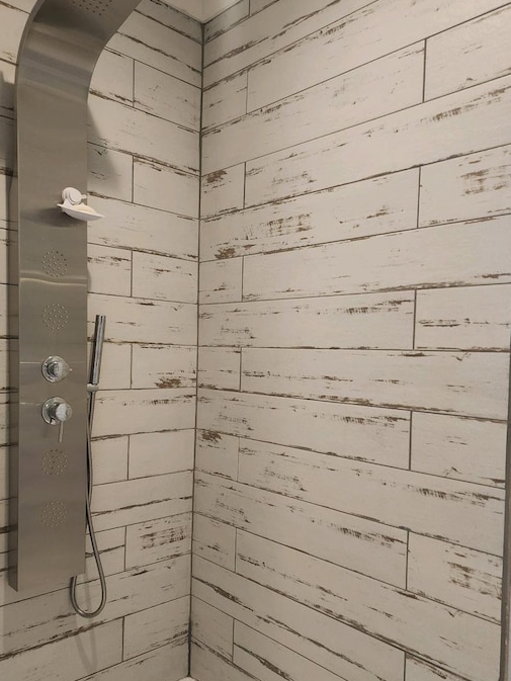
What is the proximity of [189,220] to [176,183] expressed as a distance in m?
0.13

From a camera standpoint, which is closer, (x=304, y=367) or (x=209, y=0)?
(x=304, y=367)

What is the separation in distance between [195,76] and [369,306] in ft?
3.57

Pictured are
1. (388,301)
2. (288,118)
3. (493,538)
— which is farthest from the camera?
(288,118)

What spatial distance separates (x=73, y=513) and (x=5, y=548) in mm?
197

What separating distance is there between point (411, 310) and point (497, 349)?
23cm

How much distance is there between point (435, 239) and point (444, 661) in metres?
0.95

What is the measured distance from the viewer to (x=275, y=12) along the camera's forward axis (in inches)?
65.4

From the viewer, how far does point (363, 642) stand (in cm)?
136

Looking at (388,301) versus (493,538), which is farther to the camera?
(388,301)

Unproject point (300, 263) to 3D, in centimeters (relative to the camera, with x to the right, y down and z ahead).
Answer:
(13, -22, 157)

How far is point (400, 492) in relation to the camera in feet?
4.26

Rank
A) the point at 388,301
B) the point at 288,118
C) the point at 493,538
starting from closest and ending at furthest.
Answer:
the point at 493,538 → the point at 388,301 → the point at 288,118

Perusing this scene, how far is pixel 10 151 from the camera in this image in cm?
148

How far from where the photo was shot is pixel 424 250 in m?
1.27

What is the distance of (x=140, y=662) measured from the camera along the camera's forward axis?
175 centimetres

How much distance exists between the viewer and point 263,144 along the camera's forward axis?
1696 mm

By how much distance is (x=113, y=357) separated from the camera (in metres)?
1.68

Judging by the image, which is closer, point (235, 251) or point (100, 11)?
point (100, 11)

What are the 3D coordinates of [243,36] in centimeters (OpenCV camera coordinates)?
(-4, -96, 177)

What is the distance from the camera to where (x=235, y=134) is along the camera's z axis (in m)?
1.79

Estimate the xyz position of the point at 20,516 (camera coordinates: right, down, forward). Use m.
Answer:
(-0.61, 0.46, 1.40)

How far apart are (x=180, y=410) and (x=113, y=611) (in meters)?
0.67
